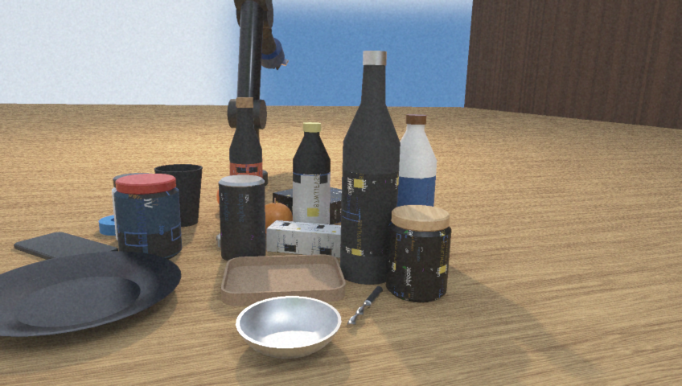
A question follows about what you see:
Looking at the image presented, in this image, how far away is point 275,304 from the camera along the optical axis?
51.6cm

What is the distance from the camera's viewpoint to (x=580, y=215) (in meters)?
0.994

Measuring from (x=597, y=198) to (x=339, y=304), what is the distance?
86.7 centimetres

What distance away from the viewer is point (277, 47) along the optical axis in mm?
1343

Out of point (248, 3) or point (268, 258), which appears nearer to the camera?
point (268, 258)

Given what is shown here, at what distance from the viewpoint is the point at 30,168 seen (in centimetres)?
135.4

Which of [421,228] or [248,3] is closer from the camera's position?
[421,228]

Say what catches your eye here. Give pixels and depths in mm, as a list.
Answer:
- phone (60, 245): 720 mm
- can (242, 216): 663 mm
- tray (281, 278): 631 mm

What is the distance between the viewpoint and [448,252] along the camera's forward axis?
0.577 metres

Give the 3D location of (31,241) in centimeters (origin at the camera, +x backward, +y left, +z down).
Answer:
(-73.4, 48.4, 7.6)

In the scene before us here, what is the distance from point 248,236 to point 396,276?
0.737 ft

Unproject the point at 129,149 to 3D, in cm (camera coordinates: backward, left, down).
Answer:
(-174.3, 78.8, -16.0)

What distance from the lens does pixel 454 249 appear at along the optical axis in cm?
76.7

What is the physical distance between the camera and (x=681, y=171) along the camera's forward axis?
1.557m

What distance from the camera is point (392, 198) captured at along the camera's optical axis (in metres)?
0.611

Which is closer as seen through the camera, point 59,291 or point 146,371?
point 146,371

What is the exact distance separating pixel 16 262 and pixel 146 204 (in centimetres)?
21.2

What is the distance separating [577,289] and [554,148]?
1617 millimetres
